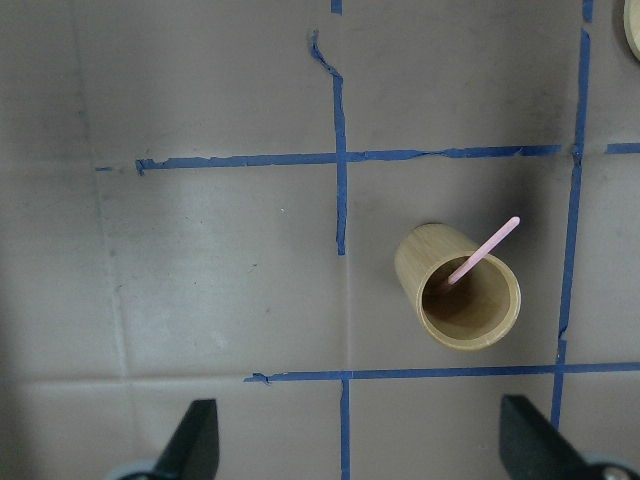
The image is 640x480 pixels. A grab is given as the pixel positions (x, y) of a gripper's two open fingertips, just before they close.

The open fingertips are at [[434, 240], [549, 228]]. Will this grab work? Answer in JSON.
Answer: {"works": false, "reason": "slips"}

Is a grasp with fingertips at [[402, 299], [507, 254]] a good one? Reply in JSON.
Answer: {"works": true}

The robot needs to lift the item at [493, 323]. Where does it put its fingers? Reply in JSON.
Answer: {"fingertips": [[410, 318], [495, 248]]}

